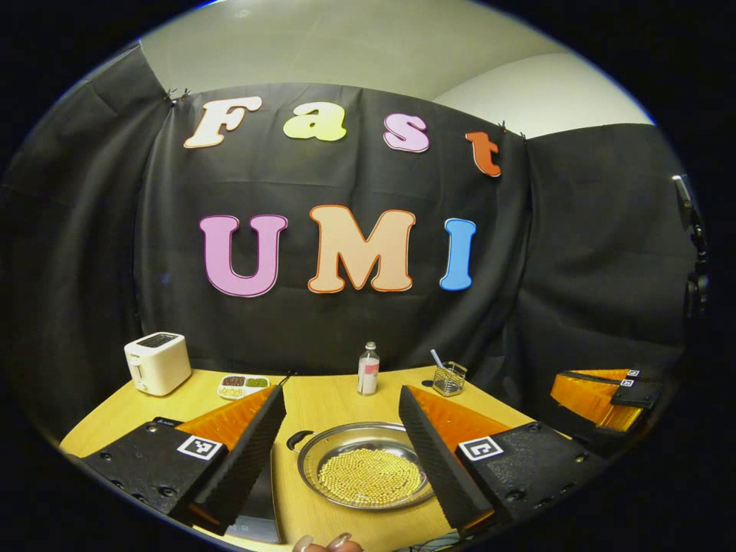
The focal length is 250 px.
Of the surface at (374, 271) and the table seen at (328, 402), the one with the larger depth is the surface at (374, 271).
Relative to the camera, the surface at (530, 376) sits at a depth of 75.7 centimetres.
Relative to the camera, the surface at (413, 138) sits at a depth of 79.1 centimetres.
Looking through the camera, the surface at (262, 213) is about 69.8 centimetres away.
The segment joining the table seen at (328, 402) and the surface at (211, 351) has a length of 47.2 centimetres.
